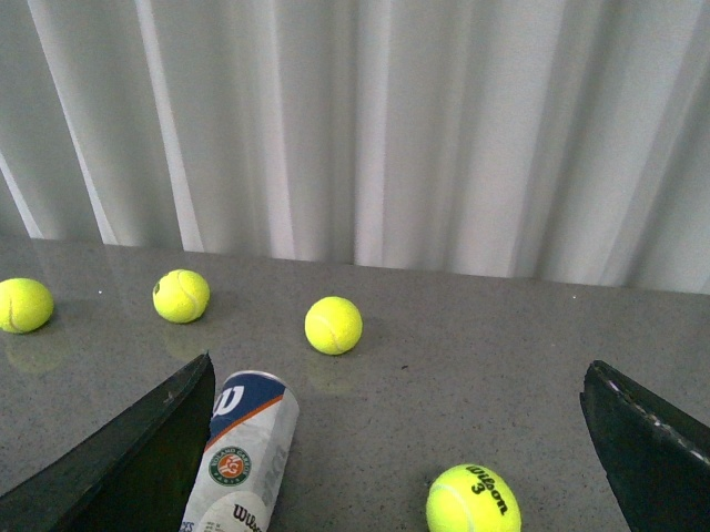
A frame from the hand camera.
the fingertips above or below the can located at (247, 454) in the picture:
above
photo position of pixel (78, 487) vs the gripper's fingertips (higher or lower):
lower
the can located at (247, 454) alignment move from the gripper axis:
9 centimetres to the left and 21 centimetres down
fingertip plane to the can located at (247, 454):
14 centimetres
